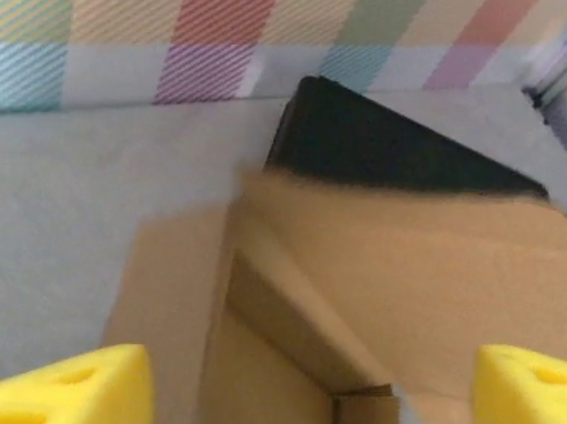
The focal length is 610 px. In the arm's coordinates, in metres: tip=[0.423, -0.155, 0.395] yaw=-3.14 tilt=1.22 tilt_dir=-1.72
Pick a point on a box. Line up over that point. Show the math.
Box: at (283, 306)
Going straight down, the gripper lands: below the image
Offset right in the image ≈ 0.072 m
Offset up in the image ≈ 0.133 m
Image right, in the arm's axes = (cos(yaw), sin(yaw)) = (cos(-3.14), sin(-3.14)) = (-1.000, -0.002)
Image up, in the arm's axes = (-sin(yaw), cos(yaw)) = (0.002, -1.000)
Move = offset right × image right + offset up × image up = 0.072 × (-1.000, -0.002) + 0.133 × (0.002, -1.000) = (-0.072, -0.133) m
Target = tip + move = (0.423, -0.155) + (-0.072, -0.133) = (0.351, -0.288) m
Distance to move = √((-0.072)² + (-0.133)²) = 0.151 m
Lined up to begin with (within 0.02 m)? 0.151 ≥ 0.02, so no
